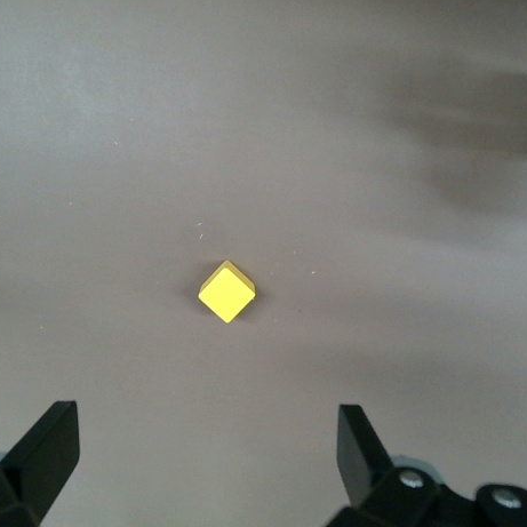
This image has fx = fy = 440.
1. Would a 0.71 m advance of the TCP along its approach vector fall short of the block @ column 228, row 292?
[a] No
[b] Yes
[a]
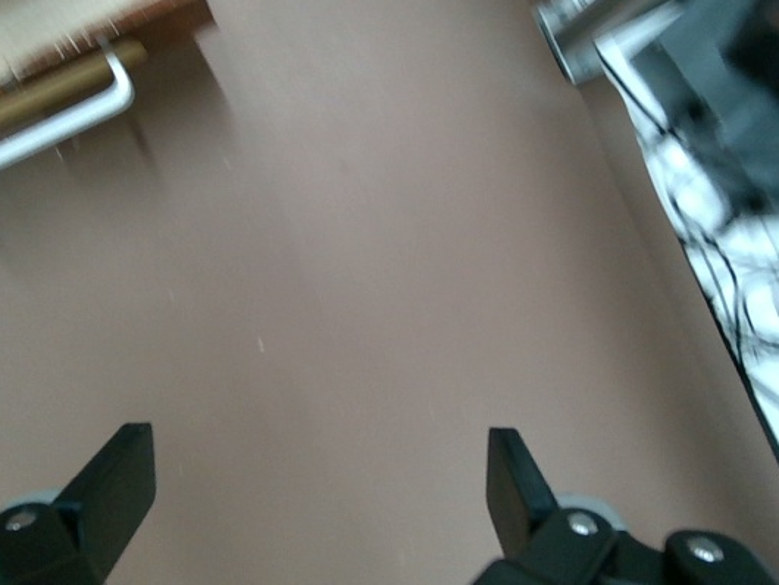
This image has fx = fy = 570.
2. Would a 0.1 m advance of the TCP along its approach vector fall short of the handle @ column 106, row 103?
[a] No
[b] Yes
[b]
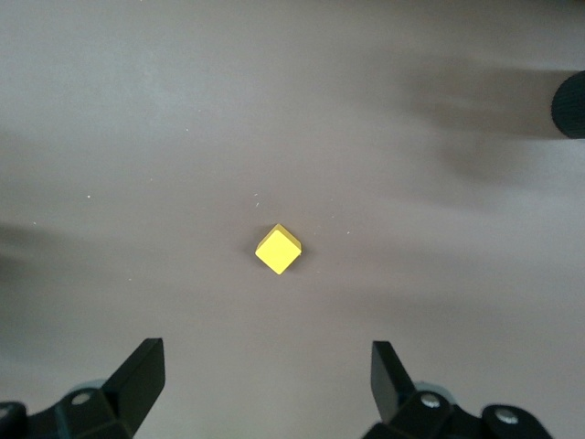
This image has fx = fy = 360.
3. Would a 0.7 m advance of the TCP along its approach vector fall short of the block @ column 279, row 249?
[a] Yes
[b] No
[b]
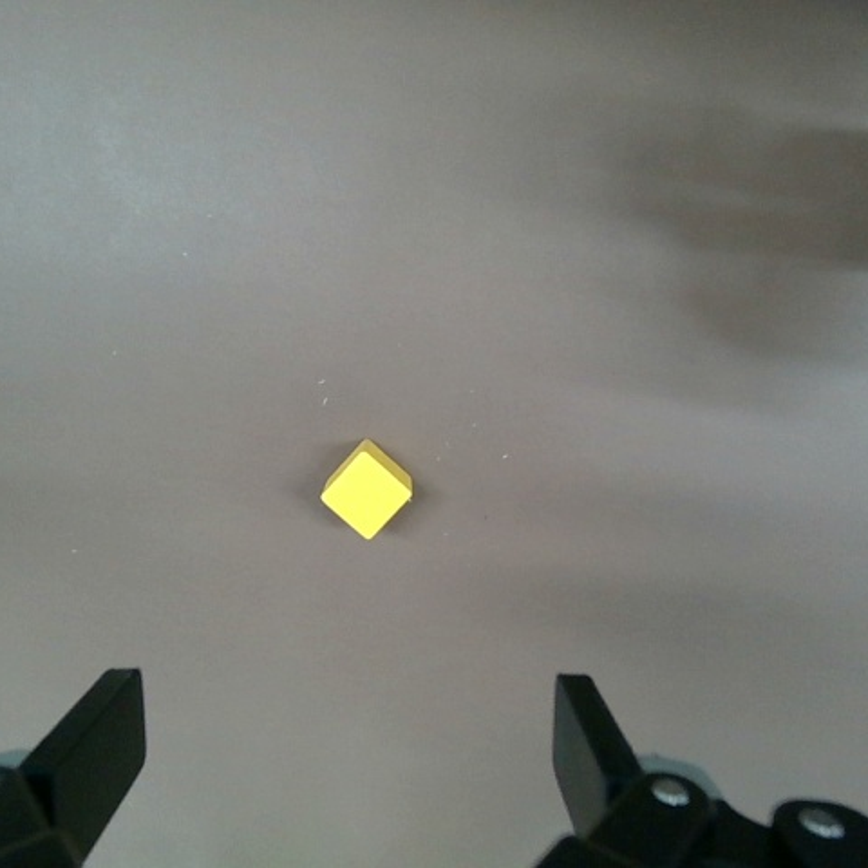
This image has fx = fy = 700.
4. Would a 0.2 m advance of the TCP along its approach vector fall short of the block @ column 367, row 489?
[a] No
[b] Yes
[b]
